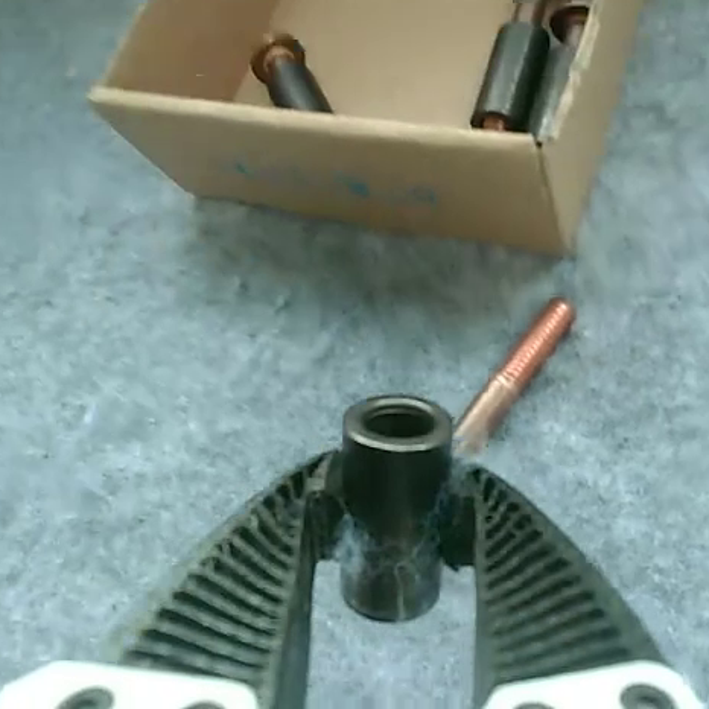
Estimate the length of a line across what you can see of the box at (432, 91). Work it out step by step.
Actual size ~ 16.2 cm
Endpoints: (122, 45), (608, 118)
Size in pixels = sqrt((608 - 122)**2 + (118 - 45)**2) = 491 px
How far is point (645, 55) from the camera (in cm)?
22.3
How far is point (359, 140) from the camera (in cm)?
18.3
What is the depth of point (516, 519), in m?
0.108
